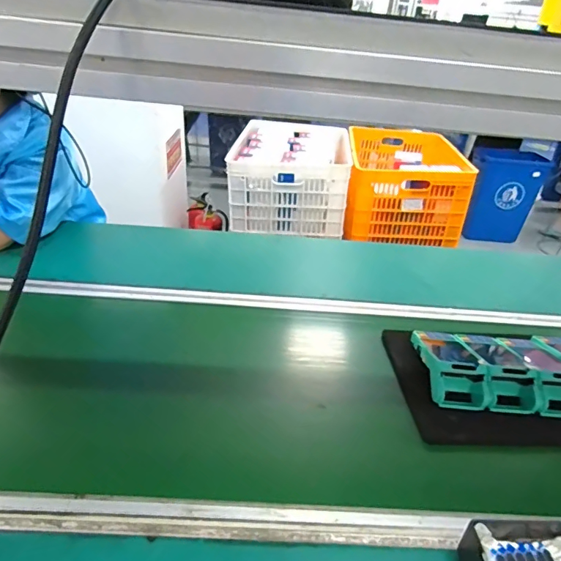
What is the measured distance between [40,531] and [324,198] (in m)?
1.352

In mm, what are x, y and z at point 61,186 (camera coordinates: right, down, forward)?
(-506, -218, 1003)

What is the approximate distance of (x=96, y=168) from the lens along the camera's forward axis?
1.476 metres

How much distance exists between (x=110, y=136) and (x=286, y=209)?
655 millimetres

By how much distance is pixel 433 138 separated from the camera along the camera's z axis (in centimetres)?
201.6

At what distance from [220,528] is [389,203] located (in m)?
1.426

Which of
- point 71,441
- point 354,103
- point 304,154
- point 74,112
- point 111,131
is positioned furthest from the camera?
point 304,154

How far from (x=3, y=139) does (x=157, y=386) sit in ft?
2.170

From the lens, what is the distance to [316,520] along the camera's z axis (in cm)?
48.9

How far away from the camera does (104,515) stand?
1.556 ft

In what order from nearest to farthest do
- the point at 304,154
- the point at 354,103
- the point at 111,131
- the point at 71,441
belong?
the point at 354,103 < the point at 71,441 < the point at 111,131 < the point at 304,154

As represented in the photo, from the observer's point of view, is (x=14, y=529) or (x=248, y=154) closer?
(x=14, y=529)

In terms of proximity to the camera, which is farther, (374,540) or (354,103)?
(374,540)

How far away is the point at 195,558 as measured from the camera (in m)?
0.446

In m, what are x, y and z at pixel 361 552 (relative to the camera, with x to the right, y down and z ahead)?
(0.086, 0.289, 0.460)

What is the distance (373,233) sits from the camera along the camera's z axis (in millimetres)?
1738

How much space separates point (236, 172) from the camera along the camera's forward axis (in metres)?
1.583

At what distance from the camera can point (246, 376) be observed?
712mm

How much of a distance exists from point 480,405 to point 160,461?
496 millimetres

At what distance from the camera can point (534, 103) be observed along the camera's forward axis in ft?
0.928

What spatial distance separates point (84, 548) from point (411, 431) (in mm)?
435

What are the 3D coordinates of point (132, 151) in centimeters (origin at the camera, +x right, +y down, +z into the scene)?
(-52.4, -45.6, 153.9)

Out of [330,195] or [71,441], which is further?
[330,195]
